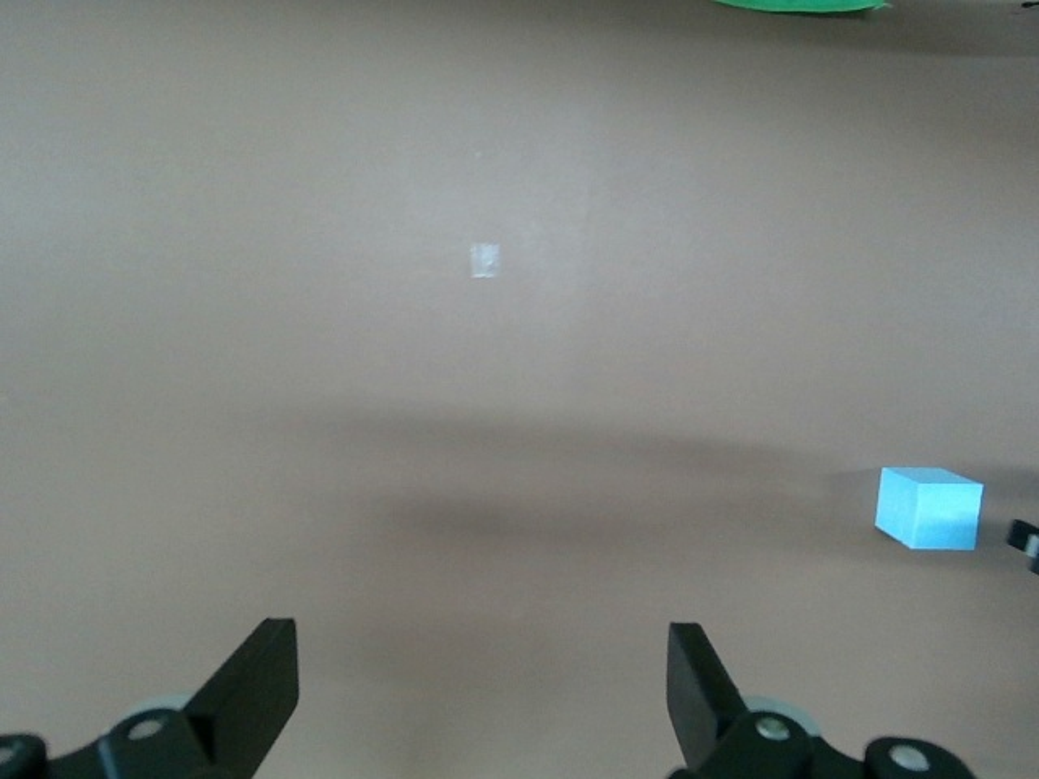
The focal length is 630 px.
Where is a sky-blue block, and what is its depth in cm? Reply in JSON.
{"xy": [929, 507], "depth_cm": 55.9}
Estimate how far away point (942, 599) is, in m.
0.63
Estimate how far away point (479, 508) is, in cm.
61.5
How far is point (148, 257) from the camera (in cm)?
57.9
